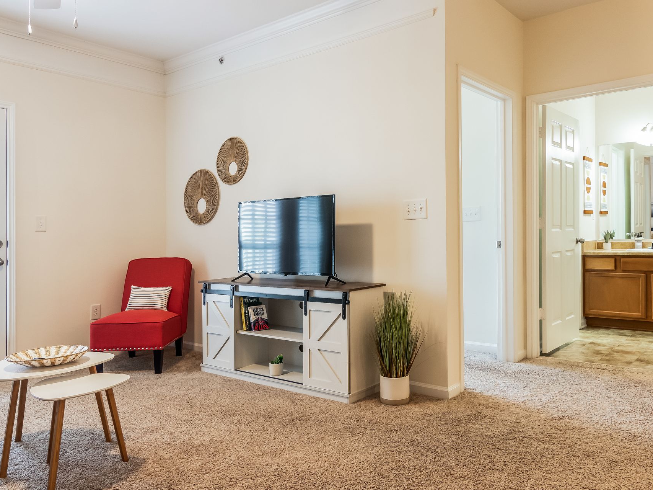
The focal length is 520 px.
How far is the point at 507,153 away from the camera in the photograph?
374 cm

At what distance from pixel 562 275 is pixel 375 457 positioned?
109 inches

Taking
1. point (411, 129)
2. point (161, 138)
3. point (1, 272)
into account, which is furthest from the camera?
point (161, 138)

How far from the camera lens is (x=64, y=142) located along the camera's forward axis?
411 cm

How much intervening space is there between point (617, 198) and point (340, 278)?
12.7 feet

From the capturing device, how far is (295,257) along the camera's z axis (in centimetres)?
340

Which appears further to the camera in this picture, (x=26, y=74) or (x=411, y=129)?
(x=26, y=74)

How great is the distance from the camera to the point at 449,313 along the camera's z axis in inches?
120

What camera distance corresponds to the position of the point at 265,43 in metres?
3.97

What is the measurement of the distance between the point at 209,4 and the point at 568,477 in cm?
342

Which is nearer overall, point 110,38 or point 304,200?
point 304,200

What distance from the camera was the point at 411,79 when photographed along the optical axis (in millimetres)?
3153

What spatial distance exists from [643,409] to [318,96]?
2.77 m

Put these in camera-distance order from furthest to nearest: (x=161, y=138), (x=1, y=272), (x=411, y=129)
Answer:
(x=161, y=138), (x=1, y=272), (x=411, y=129)

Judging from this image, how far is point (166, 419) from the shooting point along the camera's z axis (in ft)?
9.03

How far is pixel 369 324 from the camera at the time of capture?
10.2 ft

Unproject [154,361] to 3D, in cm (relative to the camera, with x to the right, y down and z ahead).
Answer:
(-124, 84, 377)

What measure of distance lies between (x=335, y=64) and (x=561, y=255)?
2.39 metres

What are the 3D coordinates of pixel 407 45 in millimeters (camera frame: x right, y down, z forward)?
(502, -1228, 3163)

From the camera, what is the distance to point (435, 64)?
119 inches

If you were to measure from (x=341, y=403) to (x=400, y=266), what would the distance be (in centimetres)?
90

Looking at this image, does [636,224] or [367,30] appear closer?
[367,30]

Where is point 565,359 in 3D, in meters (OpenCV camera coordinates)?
(1.83, 0.87, 3.88)
